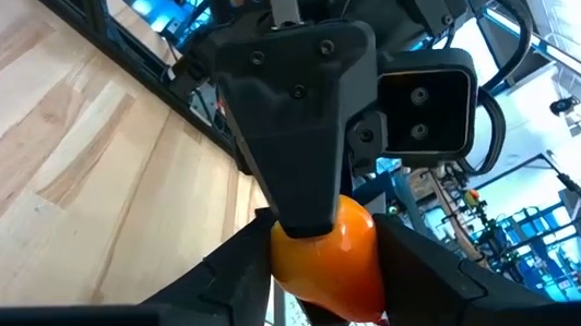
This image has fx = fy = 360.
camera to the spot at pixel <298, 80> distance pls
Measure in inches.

Somewhere near 4.9 inches.

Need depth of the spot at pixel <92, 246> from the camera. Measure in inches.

It's roughly 14.2 inches from the lens.

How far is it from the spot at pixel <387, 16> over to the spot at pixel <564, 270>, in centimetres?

The distance is about 481.8 centimetres.

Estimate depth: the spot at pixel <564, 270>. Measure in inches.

149.6 inches from the camera.

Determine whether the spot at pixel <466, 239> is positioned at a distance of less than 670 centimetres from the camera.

Yes.

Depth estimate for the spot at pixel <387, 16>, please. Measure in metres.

Estimated at 0.208 metres.

